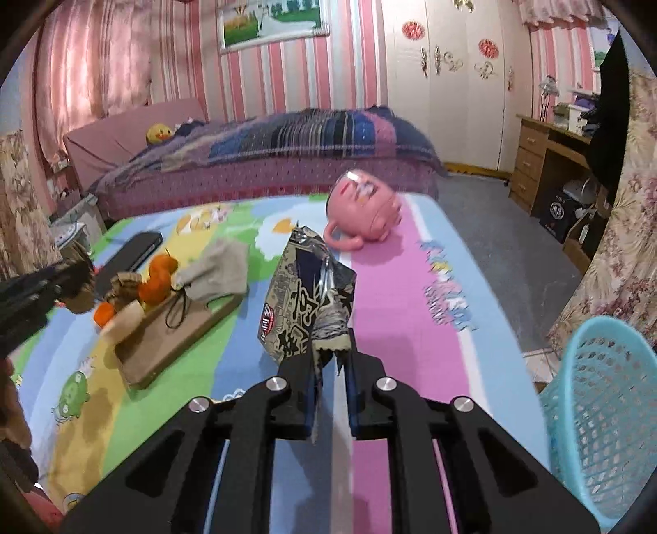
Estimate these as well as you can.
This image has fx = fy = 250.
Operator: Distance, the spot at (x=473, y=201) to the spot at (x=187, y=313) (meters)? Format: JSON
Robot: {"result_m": 1.898}
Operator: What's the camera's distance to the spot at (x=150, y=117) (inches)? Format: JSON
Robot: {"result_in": 65.0}
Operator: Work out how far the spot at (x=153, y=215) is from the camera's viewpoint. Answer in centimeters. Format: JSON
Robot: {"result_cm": 44.6}
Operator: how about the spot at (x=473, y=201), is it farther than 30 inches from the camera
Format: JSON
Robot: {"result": true}
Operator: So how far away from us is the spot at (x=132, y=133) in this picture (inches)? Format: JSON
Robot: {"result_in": 57.7}
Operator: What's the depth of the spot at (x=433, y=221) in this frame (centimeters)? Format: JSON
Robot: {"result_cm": 34.0}
